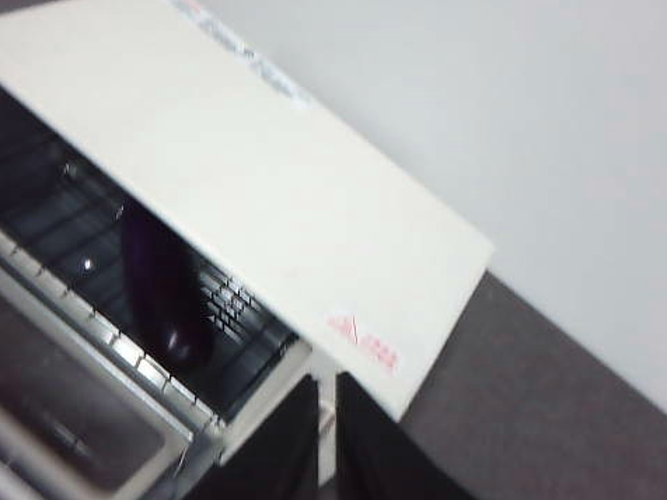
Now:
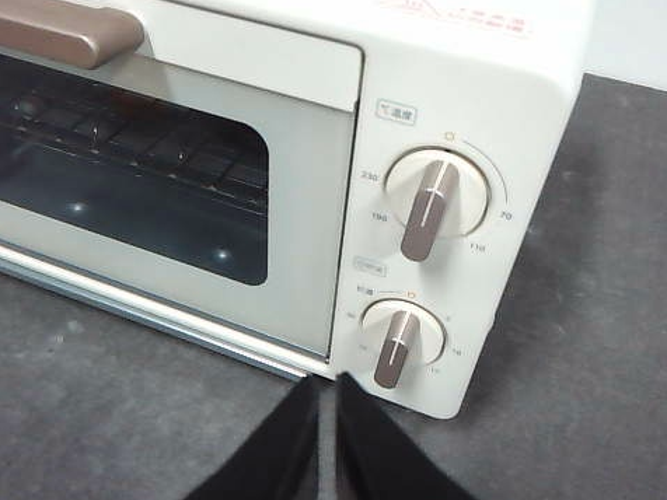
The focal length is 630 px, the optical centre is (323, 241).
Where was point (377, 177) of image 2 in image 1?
hidden
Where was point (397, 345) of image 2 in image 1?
hidden
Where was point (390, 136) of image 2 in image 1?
hidden
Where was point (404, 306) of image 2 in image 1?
hidden
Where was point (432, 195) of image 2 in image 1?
hidden
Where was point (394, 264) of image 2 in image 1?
hidden
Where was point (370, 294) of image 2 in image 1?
hidden
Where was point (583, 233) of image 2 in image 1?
[417, 402]
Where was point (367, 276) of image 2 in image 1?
hidden
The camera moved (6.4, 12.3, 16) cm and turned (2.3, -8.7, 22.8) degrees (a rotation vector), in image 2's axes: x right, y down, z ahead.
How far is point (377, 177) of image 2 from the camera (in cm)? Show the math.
Match in image 1: hidden, so can't triangulate
Estimated depth ≈ 21.9 cm
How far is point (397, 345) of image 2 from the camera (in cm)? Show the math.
Match in image 1: hidden, so can't triangulate
Estimated depth ≈ 24.4 cm
